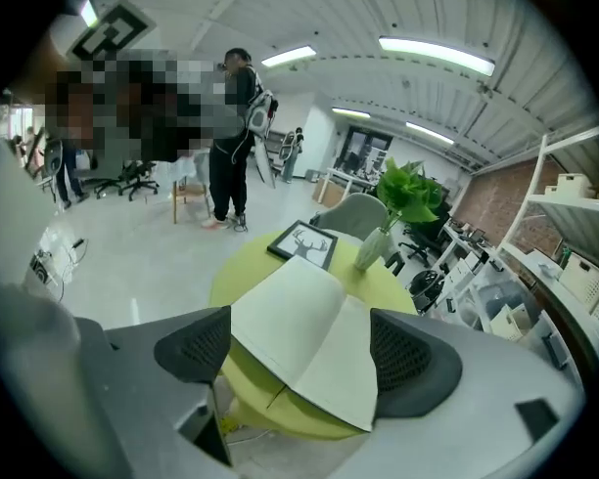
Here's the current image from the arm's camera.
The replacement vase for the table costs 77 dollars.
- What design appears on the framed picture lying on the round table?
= A dark antlered deer head
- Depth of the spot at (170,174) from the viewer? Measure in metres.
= 0.98
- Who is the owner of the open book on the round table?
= The photo does not show who owns the open book.
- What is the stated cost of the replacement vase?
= The replacement vase costs 77 dollars.
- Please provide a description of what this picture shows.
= The picture shows an indoor workspace seen from above a round table that holds an open book, a framed picture and a vase of green leaves, with people, chairs and shelves in the surroundings.
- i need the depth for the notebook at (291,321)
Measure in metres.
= 0.22
